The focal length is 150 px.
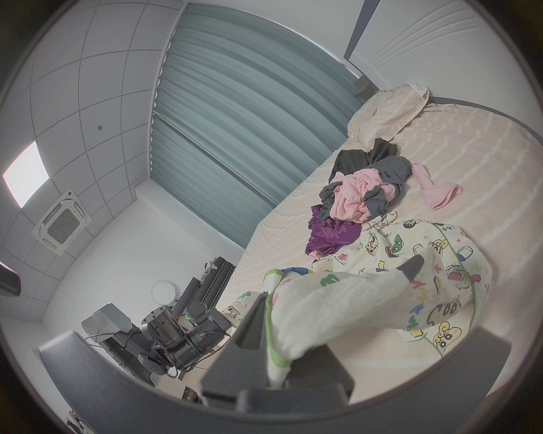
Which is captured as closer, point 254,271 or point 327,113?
point 254,271

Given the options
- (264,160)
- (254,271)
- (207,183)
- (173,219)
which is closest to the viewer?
(254,271)

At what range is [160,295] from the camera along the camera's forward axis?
2.119 metres

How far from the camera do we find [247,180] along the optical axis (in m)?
1.976

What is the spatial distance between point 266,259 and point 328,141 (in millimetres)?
1299

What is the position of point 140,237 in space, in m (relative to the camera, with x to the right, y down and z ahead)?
(-2.681, 0.423, 2.388)

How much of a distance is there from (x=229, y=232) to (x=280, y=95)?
252.5 centimetres

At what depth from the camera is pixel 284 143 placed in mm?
1512

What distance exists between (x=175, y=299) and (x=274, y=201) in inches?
101.33

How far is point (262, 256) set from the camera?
1.035 meters

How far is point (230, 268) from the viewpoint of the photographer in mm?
2832

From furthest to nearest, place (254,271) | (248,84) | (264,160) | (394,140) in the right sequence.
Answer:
(264,160), (248,84), (254,271), (394,140)

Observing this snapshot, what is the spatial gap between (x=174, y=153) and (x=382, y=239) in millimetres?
2820

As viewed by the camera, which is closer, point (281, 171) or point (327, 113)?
point (327, 113)

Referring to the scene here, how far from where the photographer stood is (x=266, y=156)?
1.677 meters

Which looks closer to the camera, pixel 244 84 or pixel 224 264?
pixel 244 84

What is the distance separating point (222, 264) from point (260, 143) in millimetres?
2335

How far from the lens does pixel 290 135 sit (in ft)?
4.708

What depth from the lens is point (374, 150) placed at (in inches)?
18.22

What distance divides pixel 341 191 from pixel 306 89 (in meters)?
1.283

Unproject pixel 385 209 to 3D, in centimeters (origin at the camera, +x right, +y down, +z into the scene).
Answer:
(31.8, -2.1, 33.9)

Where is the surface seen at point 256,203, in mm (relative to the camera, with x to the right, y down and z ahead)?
(-215, -205, 2186)

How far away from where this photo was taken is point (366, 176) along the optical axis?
1.338ft
